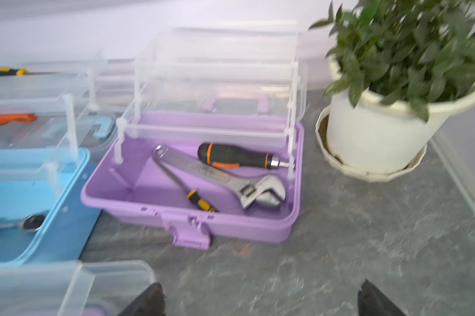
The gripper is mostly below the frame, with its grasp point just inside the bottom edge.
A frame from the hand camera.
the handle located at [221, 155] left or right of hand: left
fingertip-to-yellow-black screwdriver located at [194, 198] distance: 25.8 cm
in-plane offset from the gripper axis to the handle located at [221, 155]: 6.0 cm left, 4.7 cm down
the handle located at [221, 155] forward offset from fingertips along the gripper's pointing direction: 25.7 cm
